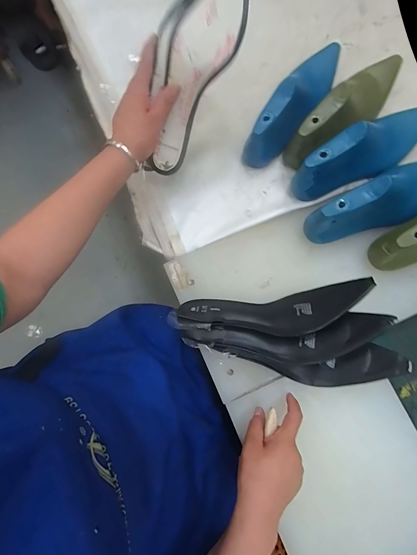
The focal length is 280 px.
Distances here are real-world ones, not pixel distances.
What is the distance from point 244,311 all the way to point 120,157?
0.277m

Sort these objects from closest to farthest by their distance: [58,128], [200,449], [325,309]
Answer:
[325,309] → [200,449] → [58,128]

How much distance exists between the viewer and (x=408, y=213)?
490 mm

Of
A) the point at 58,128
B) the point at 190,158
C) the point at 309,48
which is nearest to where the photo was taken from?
the point at 190,158

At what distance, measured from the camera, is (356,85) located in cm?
51.9

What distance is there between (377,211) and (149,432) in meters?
0.456

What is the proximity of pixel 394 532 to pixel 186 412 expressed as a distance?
332 millimetres

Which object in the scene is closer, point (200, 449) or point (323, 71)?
point (200, 449)

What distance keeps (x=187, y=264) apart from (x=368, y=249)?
0.307 meters

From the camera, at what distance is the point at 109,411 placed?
34.4 centimetres

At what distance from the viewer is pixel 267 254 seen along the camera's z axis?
0.486 metres

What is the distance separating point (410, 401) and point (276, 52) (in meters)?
0.705

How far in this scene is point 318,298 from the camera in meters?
0.429

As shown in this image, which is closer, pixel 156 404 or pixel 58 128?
pixel 156 404

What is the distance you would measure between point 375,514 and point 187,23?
2.351 feet

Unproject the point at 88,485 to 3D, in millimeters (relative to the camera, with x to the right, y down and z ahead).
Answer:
(-100, 174, 236)

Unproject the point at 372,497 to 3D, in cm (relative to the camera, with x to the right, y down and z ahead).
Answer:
(24.5, 32.8, 42.3)

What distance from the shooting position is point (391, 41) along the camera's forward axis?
0.599m

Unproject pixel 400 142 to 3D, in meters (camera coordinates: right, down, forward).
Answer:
(0.327, -0.230, 0.483)

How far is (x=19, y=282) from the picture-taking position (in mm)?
359

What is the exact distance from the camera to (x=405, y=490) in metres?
0.410

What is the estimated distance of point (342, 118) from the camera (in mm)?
456

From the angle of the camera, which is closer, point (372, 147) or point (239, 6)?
point (239, 6)
